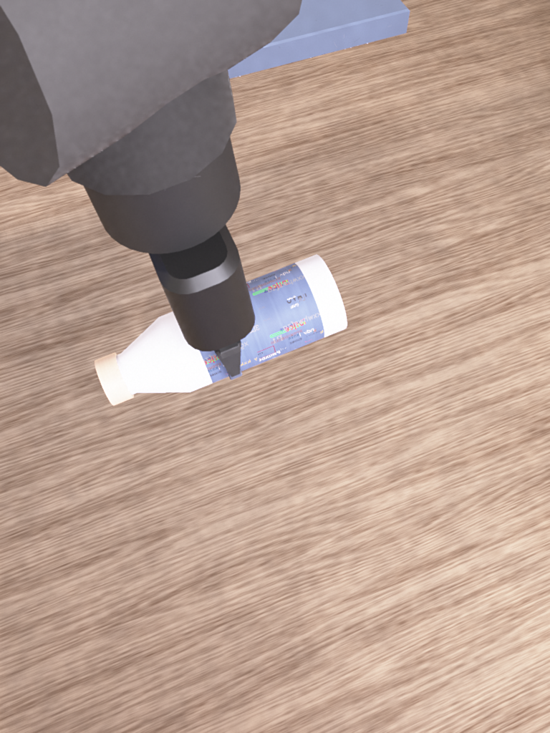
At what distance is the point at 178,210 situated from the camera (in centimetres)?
31.6

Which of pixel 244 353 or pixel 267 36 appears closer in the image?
pixel 267 36

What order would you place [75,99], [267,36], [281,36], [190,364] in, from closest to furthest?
[75,99] → [267,36] → [190,364] → [281,36]

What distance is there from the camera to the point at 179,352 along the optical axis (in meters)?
0.441

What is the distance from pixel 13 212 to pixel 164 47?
5.016ft

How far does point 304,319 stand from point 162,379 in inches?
3.62

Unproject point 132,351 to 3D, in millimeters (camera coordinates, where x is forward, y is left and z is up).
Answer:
(452, 86, 9)

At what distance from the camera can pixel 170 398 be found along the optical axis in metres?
1.394

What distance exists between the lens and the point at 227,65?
10.94 inches

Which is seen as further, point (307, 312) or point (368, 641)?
point (368, 641)

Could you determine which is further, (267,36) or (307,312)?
(307,312)

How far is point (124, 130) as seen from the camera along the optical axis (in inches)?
10.09

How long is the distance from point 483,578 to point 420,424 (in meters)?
0.291

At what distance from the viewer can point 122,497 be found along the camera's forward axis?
4.225 ft

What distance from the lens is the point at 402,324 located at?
4.886 ft

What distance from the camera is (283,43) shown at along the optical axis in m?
0.777

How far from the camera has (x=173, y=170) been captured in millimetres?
291

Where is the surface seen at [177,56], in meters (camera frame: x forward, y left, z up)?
(0.241, 0.031, 0.099)

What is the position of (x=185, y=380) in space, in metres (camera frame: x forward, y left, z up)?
(0.448, 0.054, -0.008)

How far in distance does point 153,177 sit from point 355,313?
1231 millimetres

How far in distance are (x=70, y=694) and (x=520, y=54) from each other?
1.817 m

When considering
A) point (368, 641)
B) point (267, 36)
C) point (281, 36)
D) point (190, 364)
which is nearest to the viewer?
point (267, 36)

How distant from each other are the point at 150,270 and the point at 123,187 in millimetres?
1286
